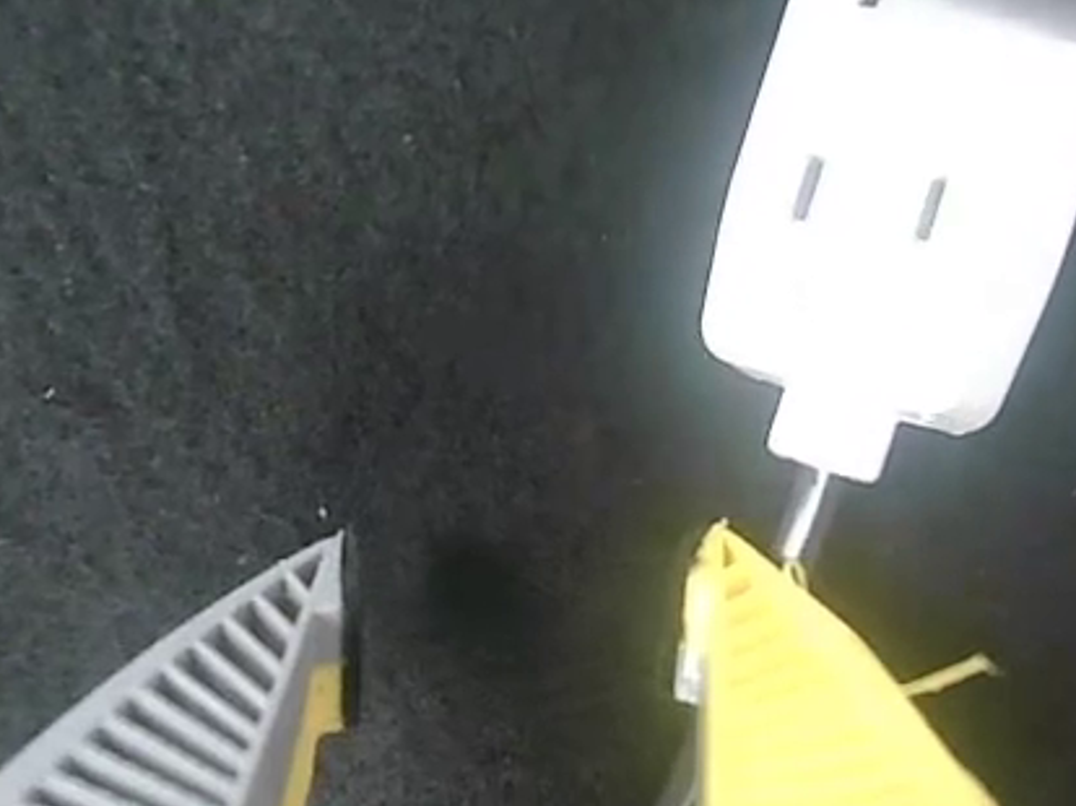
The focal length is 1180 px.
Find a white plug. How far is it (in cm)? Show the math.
Pixel: (926, 133)
Endpoints: (731, 181), (1052, 288)
Apparent span = sqrt((1052 - 731)^2 + (288 - 181)^2) = 338 px
Physical span: about 3.2 cm
Depth = focal length * physical span / apparent span = 1180 * 3.2 / 338 = 11.2 cm
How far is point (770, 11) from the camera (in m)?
0.132
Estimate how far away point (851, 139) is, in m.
0.116
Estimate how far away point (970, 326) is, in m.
0.114
